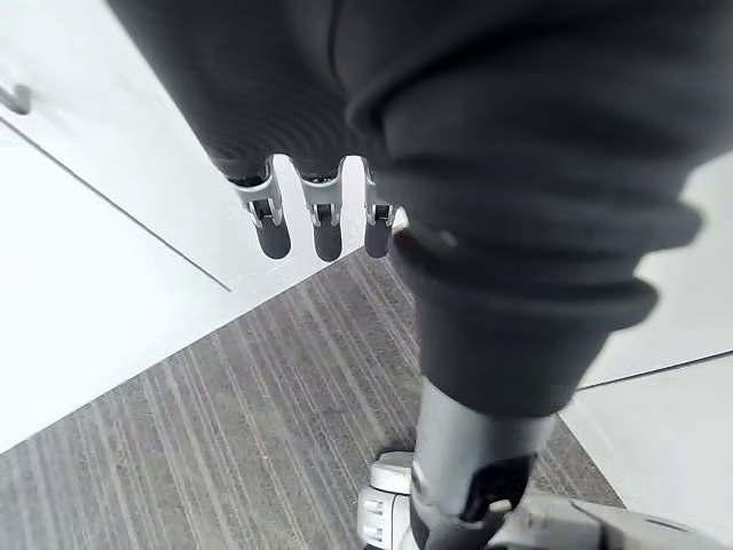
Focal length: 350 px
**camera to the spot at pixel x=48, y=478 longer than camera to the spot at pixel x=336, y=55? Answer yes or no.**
yes

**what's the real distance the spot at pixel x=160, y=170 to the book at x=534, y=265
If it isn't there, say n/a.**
n/a

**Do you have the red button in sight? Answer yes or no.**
no

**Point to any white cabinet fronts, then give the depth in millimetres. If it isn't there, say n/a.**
x=104, y=298, 462 mm

